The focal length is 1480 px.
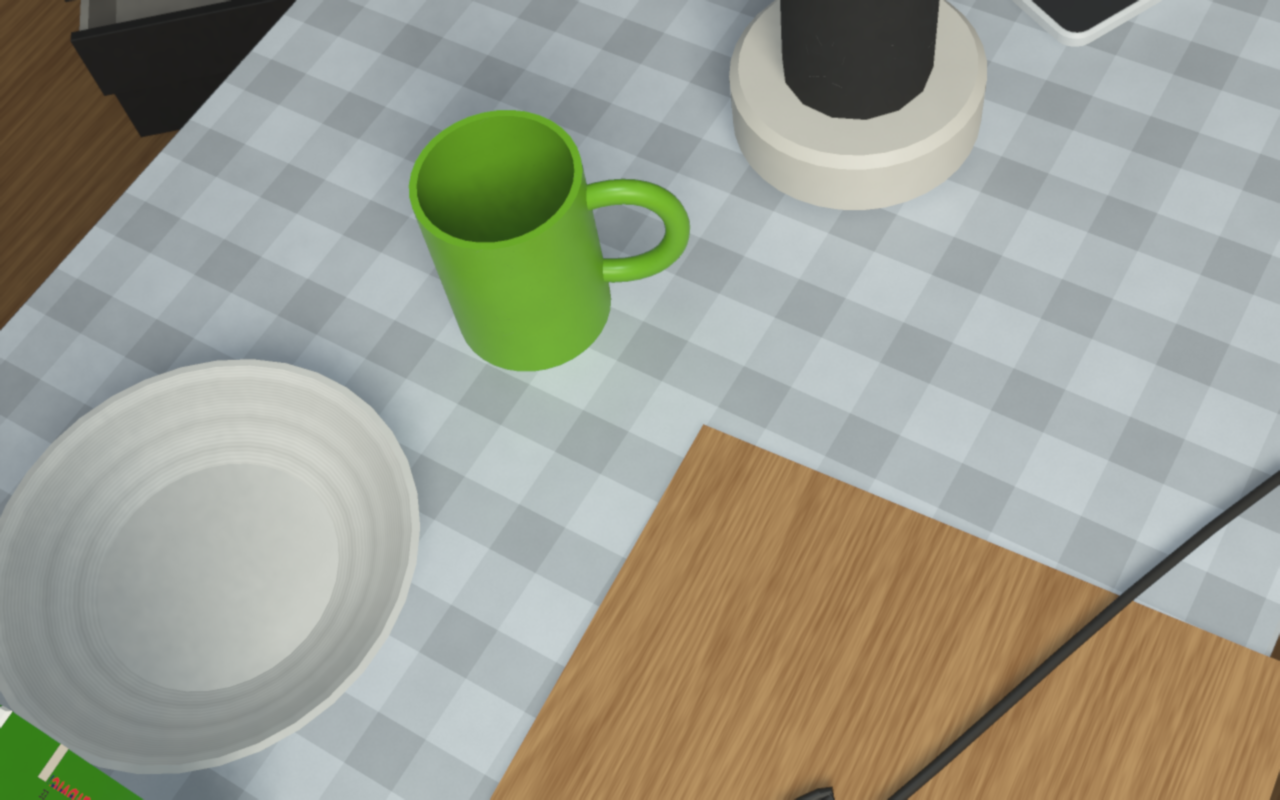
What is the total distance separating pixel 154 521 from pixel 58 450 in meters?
0.047

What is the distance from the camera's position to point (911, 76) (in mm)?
595

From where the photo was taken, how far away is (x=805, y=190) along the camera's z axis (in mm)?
620

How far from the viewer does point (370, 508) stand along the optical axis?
1.858 ft

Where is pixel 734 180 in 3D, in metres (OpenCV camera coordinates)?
(0.041, -0.095, 0.642)

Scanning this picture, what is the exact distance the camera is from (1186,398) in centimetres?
56.6

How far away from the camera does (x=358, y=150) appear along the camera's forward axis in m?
0.674

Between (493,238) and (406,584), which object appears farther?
(493,238)

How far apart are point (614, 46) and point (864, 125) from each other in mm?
143

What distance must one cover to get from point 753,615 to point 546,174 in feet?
0.628

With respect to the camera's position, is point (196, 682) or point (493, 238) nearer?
point (196, 682)

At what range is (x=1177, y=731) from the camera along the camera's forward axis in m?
0.503

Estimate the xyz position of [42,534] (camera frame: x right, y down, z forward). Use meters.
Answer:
(-0.231, 0.052, 0.572)

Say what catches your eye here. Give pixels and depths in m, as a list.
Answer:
- plate (203, 565): 0.572 m

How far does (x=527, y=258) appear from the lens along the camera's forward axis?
1.770 feet

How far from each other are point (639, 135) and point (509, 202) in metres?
0.084

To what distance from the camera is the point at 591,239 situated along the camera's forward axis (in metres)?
0.568
